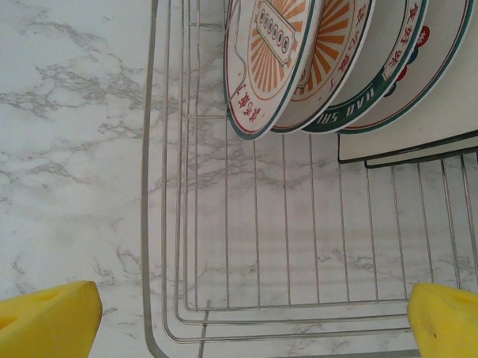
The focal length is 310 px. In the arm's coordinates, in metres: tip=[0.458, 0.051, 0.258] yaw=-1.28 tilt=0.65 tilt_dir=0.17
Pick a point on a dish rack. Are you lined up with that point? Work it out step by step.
Dish rack: pixel (288, 256)
Spot straight below the gripper: (234, 261)
Error right in the image ≈ 0.058 m
Error up in the image ≈ 0.006 m
Image right, in the arm's axes = (cos(yaw), sin(yaw)) = (cos(-1.28), sin(-1.28)) = (0.287, -0.958)
Image up, in the arm's axes = (-sin(yaw), cos(yaw)) = (0.958, 0.287)
Move = error right · image right + error up · image up = 0.058 · (0.287, -0.958) + 0.006 · (0.958, 0.287) = (0.022, -0.054) m
Goal = tip + move = (0.458, 0.051) + (0.022, -0.054) = (0.480, -0.003) m
Length of the move = √(0.022² + (-0.054)²) = 0.058 m
Lined up (within 0.02 m)? 0.058 ≥ 0.02, so no
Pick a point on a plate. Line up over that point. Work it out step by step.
Plate: pixel (272, 20)
Spot straight below the gripper: (234, 261)
Error right in the image ≈ 0.027 m
Error up in the image ≈ 0.205 m
Image right, in the arm's axes = (cos(yaw), sin(yaw)) = (cos(-1.28), sin(-1.28)) = (0.287, -0.958)
Image up, in the arm's axes = (-sin(yaw), cos(yaw)) = (0.958, 0.287)
Move = error right · image right + error up · image up = 0.027 · (0.287, -0.958) + 0.205 · (0.958, 0.287) = (0.204, 0.033) m
Goal = tip + move = (0.458, 0.051) + (0.204, 0.033) = (0.662, 0.084) m
Length of the move = √(0.204² + 0.033²) = 0.207 m
Lined up before moving (within 0.02 m)? 0.207 ≥ 0.02, so no
